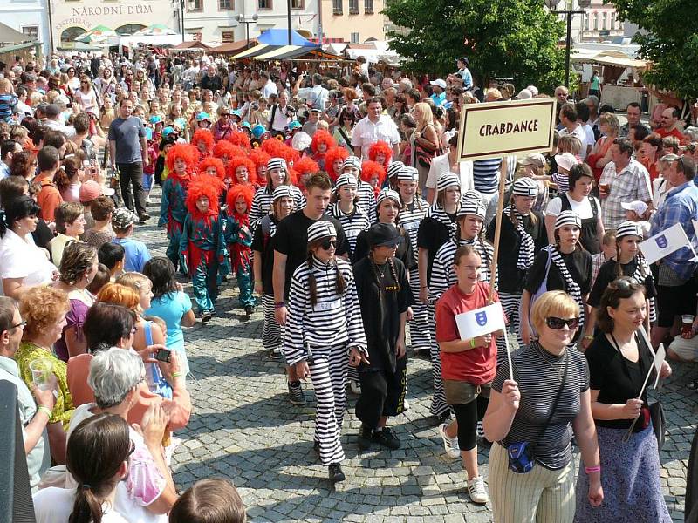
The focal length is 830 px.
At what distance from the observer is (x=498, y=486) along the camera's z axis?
174 inches

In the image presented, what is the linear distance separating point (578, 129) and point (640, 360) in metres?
7.60

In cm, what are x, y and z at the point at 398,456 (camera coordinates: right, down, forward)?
(37, 146, 622)

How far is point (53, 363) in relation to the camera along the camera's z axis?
14.7ft

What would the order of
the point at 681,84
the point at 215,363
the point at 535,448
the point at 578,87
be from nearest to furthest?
the point at 535,448, the point at 215,363, the point at 681,84, the point at 578,87

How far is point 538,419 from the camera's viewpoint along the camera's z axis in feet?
14.0

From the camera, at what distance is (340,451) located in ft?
19.3

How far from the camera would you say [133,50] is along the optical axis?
48719 mm

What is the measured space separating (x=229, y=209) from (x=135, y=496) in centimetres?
607

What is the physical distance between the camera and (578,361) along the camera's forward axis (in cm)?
438

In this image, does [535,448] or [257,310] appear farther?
[257,310]

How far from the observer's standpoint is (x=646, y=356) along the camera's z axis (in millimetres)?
4750

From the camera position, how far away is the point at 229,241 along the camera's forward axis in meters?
9.45

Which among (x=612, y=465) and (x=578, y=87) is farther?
(x=578, y=87)

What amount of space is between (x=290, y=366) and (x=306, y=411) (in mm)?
744

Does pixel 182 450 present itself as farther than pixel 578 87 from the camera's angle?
No

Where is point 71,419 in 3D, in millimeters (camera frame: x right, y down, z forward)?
(-1420, 809, 4234)

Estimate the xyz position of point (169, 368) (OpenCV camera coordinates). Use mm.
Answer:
(-1006, 600, 4648)

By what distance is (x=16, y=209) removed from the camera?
247 inches

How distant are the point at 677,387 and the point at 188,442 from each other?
4281mm

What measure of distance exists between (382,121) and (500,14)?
38.4ft

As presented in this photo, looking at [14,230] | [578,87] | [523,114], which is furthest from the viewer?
[578,87]

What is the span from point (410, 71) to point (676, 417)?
63.1 feet
